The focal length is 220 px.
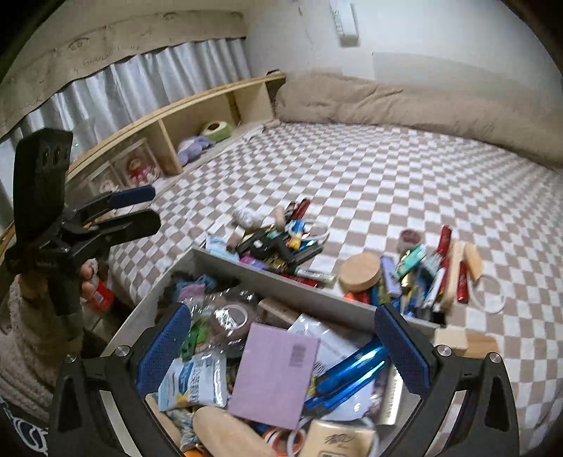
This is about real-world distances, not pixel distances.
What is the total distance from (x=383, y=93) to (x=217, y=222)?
3.394 feet

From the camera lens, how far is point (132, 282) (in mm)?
416

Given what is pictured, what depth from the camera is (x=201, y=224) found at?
1.713 ft

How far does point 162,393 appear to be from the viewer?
17.3 cm

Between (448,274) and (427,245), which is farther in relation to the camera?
(427,245)

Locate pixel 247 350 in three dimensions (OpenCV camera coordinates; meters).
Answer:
(-0.033, 0.100, 0.178)

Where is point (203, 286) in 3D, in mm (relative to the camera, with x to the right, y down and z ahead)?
(-100, 57, 256)

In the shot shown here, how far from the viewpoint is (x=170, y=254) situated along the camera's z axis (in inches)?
17.76

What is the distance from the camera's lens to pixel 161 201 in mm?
659

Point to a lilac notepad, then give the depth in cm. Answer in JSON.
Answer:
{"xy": [273, 378], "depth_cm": 16.5}

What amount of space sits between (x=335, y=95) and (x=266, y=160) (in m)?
0.59

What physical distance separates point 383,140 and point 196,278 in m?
0.81

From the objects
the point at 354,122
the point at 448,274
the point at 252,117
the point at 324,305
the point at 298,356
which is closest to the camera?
the point at 298,356

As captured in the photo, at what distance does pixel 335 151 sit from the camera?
2.409 ft

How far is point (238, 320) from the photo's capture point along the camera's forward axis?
0.20 metres

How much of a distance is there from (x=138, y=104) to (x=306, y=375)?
118.5 cm

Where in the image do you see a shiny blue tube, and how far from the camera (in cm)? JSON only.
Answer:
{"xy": [347, 374], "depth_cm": 15.8}

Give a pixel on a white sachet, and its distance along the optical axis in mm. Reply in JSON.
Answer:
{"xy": [194, 381], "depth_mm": 173}

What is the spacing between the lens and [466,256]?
11.05 inches

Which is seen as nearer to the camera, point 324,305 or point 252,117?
point 324,305
